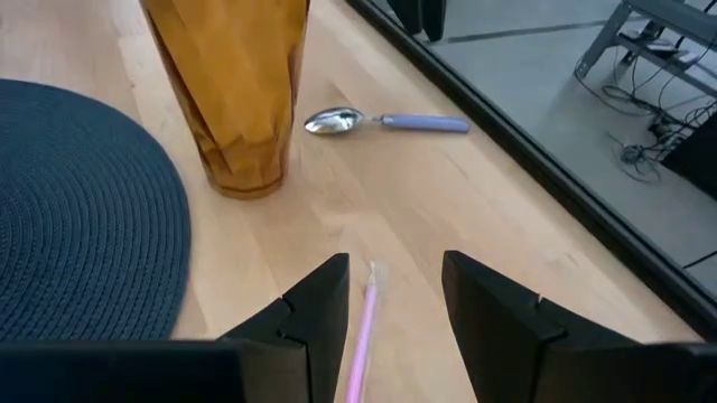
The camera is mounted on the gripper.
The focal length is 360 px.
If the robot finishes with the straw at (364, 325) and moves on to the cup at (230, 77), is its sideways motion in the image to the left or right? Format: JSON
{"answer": "left"}
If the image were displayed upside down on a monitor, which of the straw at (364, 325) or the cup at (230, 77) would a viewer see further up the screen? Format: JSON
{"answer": "the straw"}
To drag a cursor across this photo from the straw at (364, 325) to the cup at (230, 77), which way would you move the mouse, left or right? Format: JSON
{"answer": "left"}
